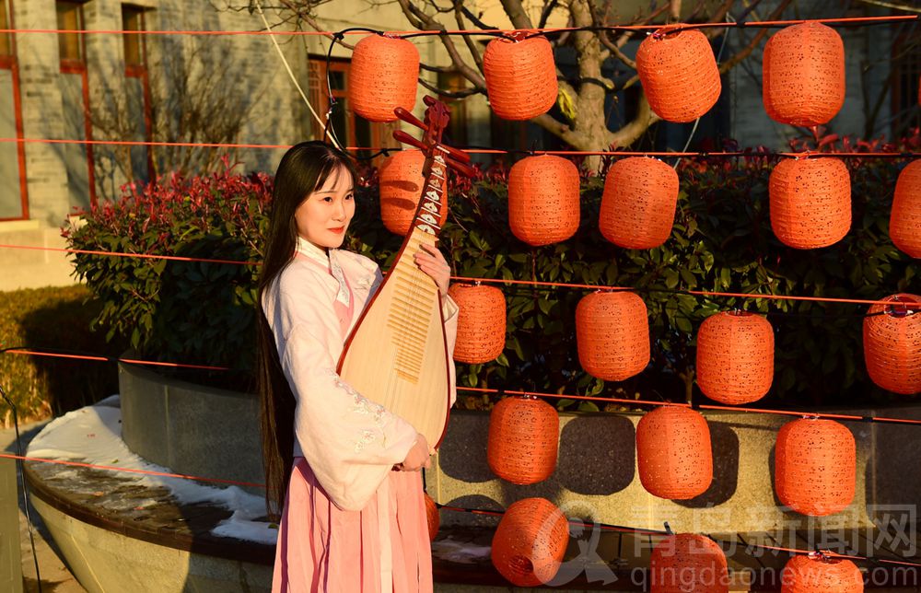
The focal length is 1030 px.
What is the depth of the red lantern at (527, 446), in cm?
414.1
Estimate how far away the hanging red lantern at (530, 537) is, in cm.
397.9
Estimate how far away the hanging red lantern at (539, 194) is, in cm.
398.0
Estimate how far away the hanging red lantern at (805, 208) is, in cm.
366.0
